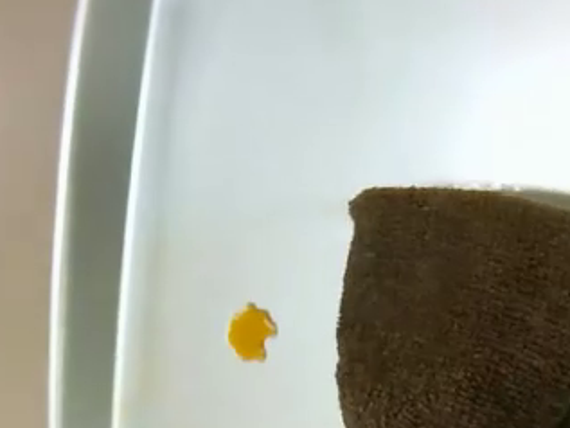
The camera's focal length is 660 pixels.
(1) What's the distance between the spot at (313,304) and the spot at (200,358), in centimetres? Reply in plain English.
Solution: Measured point to point, the spot at (313,304) and the spot at (200,358) are 5.9 cm apart.
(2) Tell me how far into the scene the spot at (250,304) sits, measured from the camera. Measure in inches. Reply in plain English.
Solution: From the lens, the spot at (250,304) is about 9.1 in away.
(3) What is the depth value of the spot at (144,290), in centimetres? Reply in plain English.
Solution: The camera is separated from the spot at (144,290) by 26.3 cm.
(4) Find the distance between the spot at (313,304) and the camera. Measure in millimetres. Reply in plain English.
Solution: The spot at (313,304) appears at a camera distance of 214 mm.
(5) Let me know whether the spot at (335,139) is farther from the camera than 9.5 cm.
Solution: yes
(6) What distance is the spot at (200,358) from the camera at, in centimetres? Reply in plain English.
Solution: The camera sees the spot at (200,358) at a depth of 24.6 cm.
